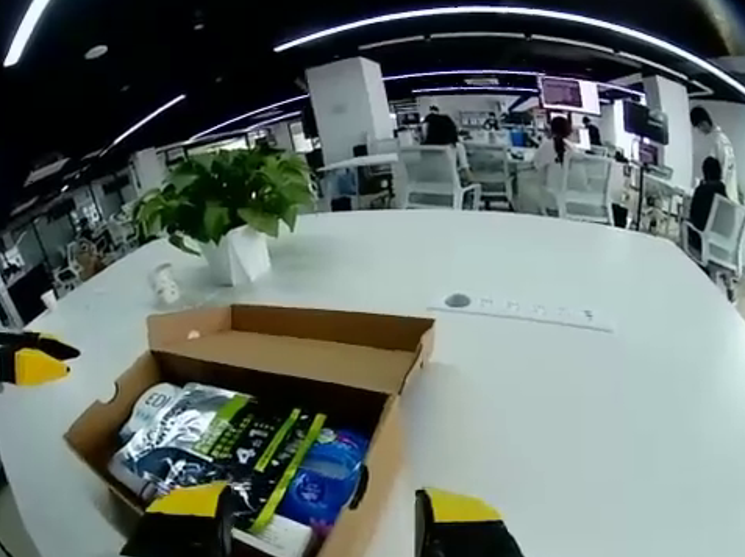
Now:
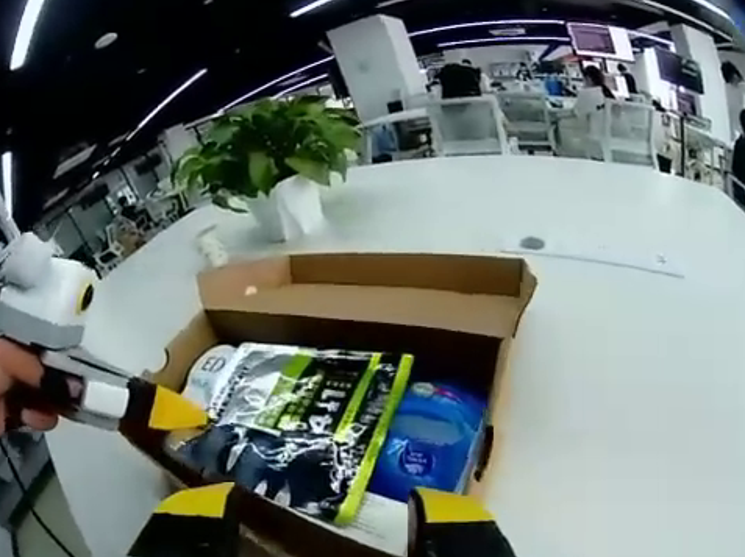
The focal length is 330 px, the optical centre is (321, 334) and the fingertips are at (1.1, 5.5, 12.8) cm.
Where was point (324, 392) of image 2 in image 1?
[251, 431]
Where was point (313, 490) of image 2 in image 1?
[233, 508]
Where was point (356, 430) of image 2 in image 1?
[273, 464]
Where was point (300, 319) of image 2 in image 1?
[232, 367]
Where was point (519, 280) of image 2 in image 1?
[418, 341]
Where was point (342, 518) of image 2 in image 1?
[253, 532]
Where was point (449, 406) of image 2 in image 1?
[343, 450]
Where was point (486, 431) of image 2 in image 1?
[362, 471]
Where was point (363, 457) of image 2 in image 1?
[276, 486]
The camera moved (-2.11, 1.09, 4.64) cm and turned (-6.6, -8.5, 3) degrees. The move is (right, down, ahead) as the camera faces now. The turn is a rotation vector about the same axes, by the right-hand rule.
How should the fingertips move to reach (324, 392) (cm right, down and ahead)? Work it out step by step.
Same point in image 1: (251, 431)
Lens distortion: too large to triangulate
Depth by eye: about 21.8 cm
Right of the camera = (x - centre x) * depth / focal length = (324 - 321) * 21.8 / 330 = 0.2 cm
Down from the camera = (y - centre y) * depth / focal length = (392 - 334) * 21.8 / 330 = 3.8 cm
From the fingertips = (right, down, depth) - fingertips = (0.2, 3.8, 21.8) - (1.1, 5.5, 12.8) = (-0.9, -1.7, 9.0) cm
Is that point where the fingertips would close? no
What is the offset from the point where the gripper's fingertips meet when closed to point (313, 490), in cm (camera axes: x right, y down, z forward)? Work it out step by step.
Same point in image 1: (233, 508)
Lens distortion: too large to triangulate
Depth by eye: about 16.4 cm
Right of the camera: about -0.4 cm
Down from the camera: about 8.4 cm
From the fingertips = (right, down, depth) - fingertips = (-0.4, 8.4, 16.4) - (1.1, 5.5, 12.8) = (-1.5, 2.9, 3.6) cm
Is that point where the fingertips would close? no
